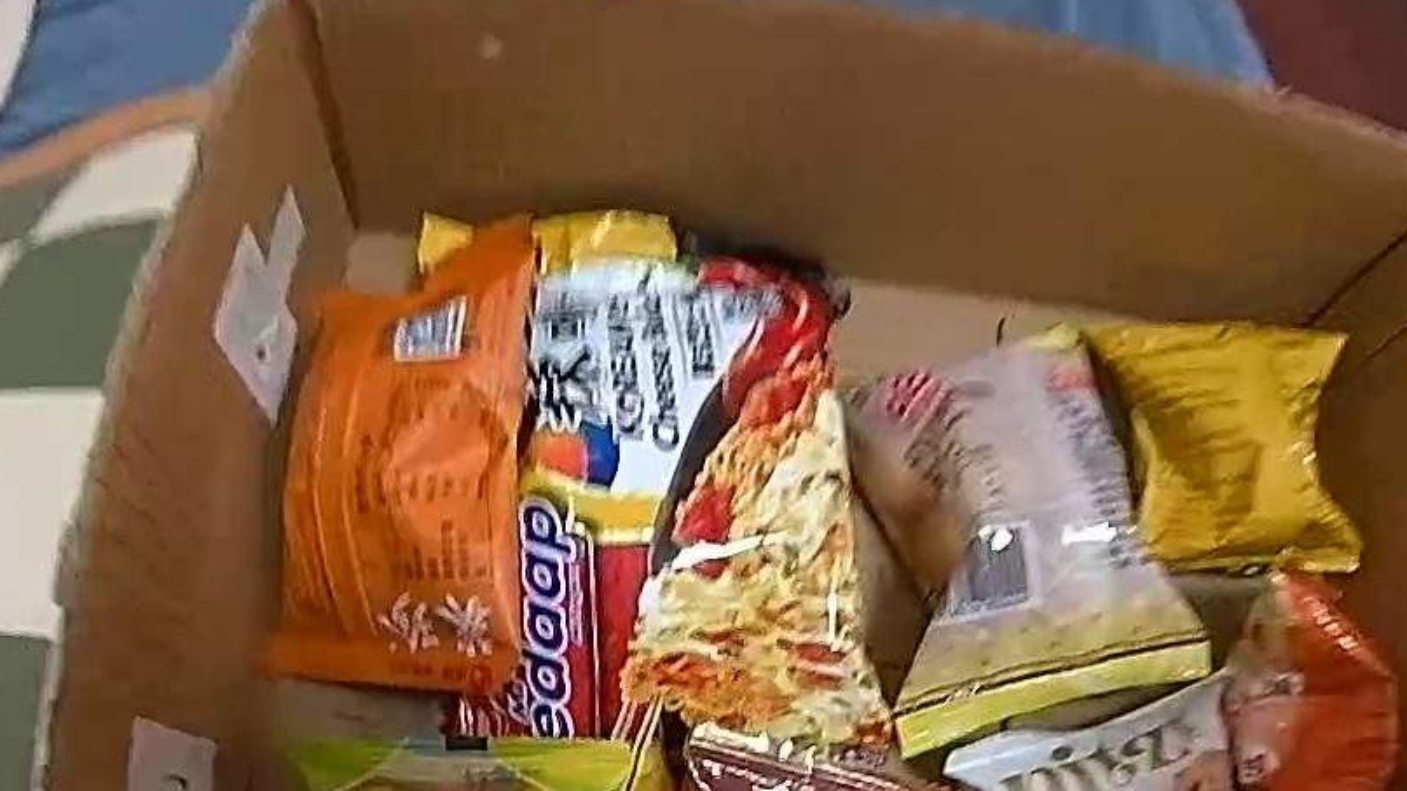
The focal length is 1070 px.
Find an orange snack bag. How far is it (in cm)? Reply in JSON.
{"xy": [416, 385], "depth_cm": 24.1}
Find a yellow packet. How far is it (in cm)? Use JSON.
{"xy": [1221, 400], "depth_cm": 26.4}
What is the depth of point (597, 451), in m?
0.24
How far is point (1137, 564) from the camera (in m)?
0.24
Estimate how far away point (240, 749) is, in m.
0.24
